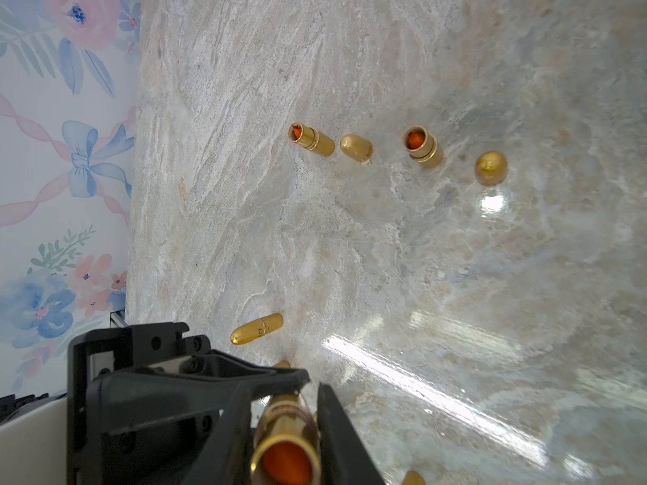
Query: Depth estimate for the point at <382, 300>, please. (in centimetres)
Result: 26.9cm
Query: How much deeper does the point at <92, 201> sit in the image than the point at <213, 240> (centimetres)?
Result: 13.6cm
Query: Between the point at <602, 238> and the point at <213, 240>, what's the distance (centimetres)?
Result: 39.6cm
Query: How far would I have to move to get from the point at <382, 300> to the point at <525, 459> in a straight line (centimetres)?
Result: 14.2cm
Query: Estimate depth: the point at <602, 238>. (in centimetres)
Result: 19.8cm
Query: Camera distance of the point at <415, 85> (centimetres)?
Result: 24.9cm
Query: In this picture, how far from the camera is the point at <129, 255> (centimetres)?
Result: 54.8cm
